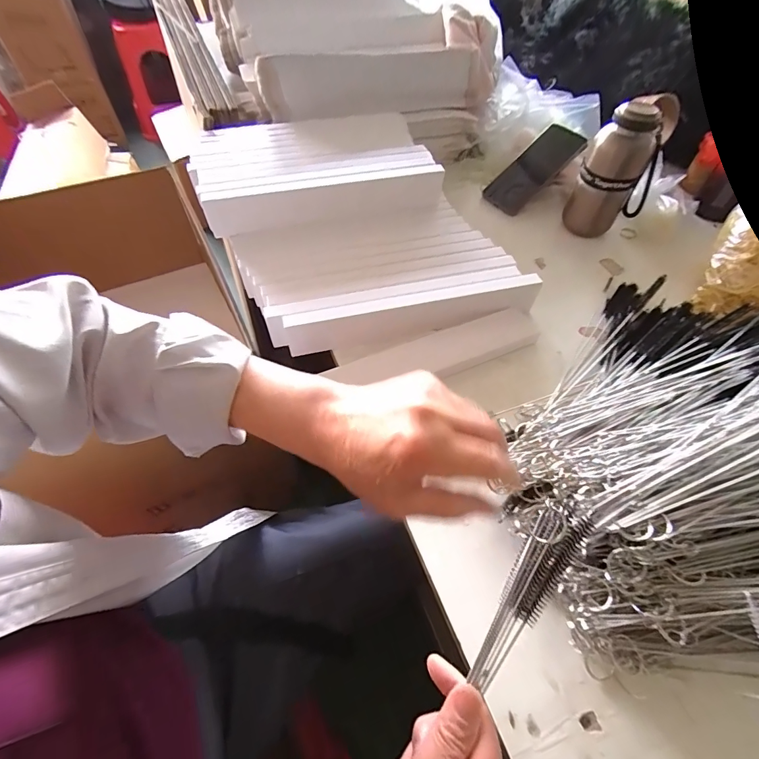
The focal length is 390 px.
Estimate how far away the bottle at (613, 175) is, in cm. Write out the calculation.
Endpoints: (647, 96), (589, 238)
True size ~ 21.5 cm
Apparent size = sqrt((647 - 589)**2 + (238 - 96)**2) = 153 px
Distance = focal length * true size / apparent size = 390 * 21.5 / 153 = 54.8 cm
